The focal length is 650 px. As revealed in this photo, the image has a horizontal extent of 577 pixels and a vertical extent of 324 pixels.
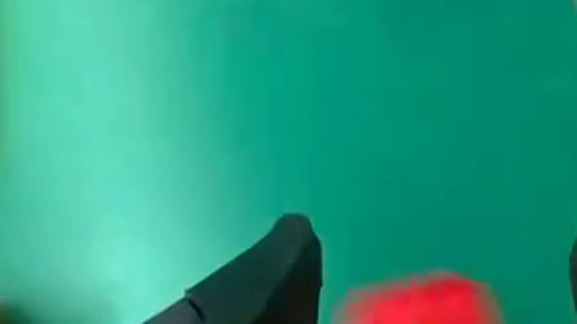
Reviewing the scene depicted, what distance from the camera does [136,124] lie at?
1.116ft

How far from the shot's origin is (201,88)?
1.127 ft

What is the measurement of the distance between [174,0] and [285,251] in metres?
0.29

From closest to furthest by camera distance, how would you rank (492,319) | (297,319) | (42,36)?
(297,319) < (492,319) < (42,36)

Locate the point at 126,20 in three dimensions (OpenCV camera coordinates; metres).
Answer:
(-0.085, -0.075, 0.356)

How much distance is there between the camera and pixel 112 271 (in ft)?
1.06

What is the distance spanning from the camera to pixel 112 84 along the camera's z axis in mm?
346

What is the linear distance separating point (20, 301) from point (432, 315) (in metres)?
0.19

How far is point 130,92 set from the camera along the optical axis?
34.5 cm

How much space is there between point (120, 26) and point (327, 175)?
13.6 centimetres

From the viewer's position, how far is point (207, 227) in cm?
32.5

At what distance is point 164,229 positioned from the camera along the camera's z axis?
0.33 m

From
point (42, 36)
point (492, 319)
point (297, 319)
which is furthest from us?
point (42, 36)

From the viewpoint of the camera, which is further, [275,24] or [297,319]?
[275,24]

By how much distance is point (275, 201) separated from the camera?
32.6 cm

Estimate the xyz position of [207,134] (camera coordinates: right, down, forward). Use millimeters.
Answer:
(-40, -14, 337)

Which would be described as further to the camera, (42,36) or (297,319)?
(42,36)

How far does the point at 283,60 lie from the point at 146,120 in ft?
0.25

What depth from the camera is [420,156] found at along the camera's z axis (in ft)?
1.07

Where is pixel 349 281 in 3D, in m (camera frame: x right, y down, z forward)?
(0.030, 0.058, 0.314)

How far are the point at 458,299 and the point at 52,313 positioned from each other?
191 millimetres

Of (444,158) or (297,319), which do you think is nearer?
(297,319)
